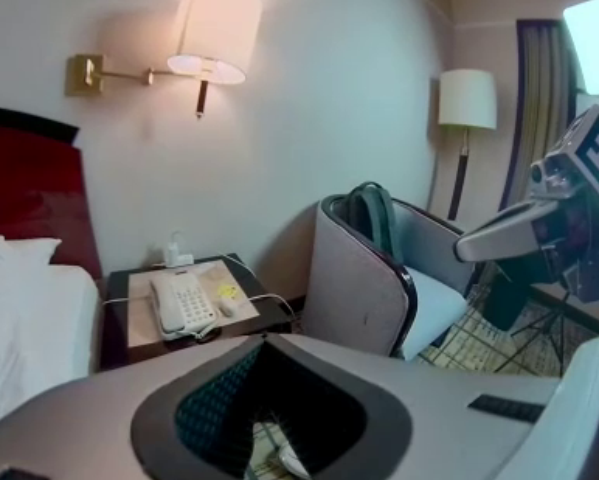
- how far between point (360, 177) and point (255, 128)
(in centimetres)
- About 71.5 centimetres, straight-line.
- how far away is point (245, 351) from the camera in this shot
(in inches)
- Roughly 3.8 inches from the viewpoint.
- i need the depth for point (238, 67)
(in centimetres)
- The depth is 53.1 centimetres.
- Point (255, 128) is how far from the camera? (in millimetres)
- The camera is 846 millimetres from point (255, 128).
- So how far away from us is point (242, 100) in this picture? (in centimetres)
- The camera is 77.2 centimetres from point (242, 100).
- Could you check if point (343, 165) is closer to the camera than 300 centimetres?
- yes
